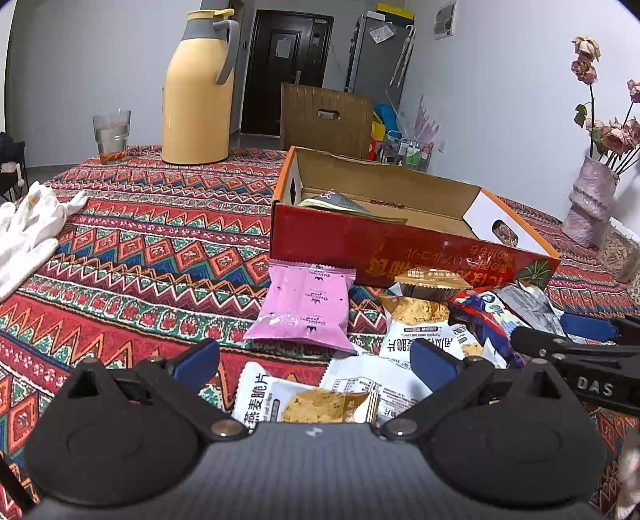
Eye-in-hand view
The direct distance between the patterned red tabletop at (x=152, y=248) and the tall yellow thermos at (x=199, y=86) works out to 13.4 in.
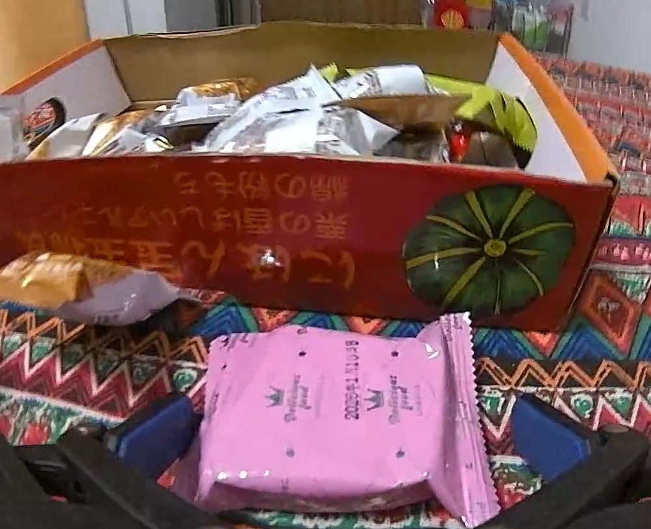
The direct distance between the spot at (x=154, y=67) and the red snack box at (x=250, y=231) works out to 10.8 in.
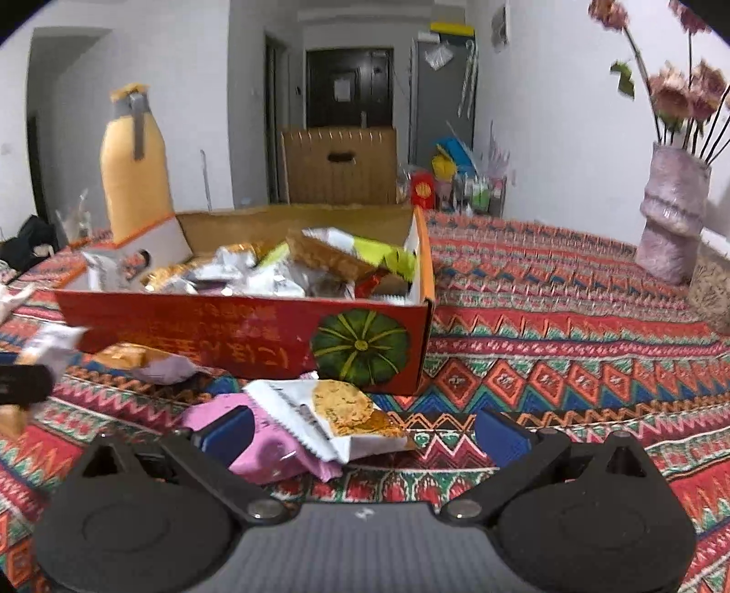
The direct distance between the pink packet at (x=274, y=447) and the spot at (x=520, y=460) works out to 4.8 in.
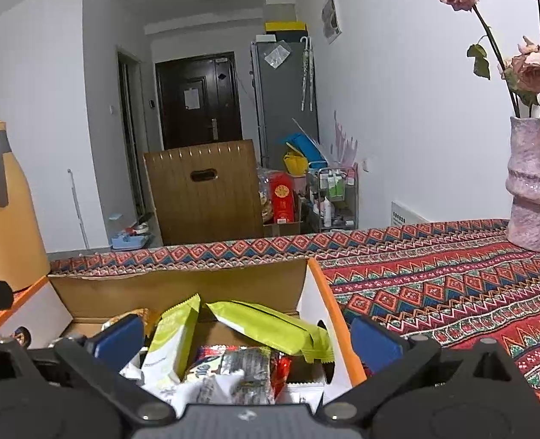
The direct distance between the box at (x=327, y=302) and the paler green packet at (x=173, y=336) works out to 5.7 in.
